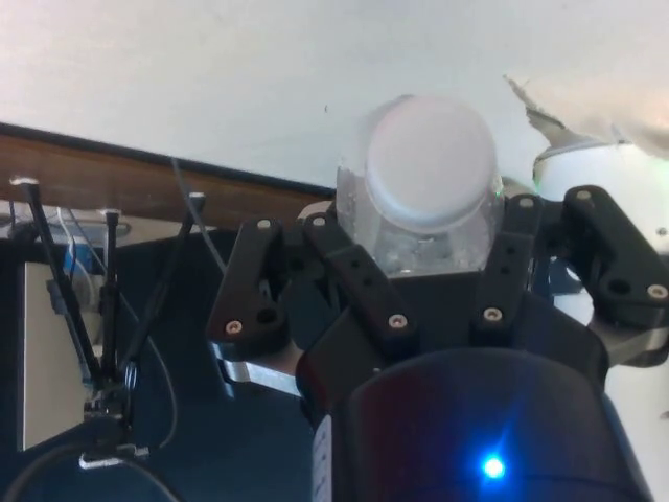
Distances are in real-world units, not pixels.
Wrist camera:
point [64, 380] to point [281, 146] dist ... 3.2 feet
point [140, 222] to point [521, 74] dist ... 3.9 feet
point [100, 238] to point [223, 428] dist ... 1.9 feet
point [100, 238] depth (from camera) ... 5.3 feet
